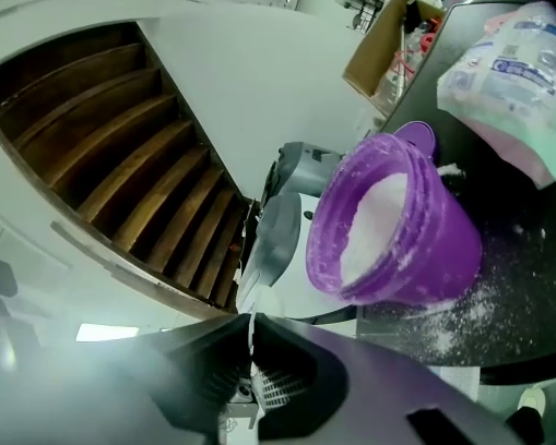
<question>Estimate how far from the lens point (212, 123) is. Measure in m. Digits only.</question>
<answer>1.312</answer>
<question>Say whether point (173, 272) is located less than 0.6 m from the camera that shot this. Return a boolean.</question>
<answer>False</answer>
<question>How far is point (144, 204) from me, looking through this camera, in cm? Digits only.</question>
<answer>91.3</answer>
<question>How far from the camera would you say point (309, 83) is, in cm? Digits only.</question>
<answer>106.7</answer>
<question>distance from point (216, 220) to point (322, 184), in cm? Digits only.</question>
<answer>103.1</answer>
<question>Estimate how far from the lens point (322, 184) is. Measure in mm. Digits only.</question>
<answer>1027</answer>
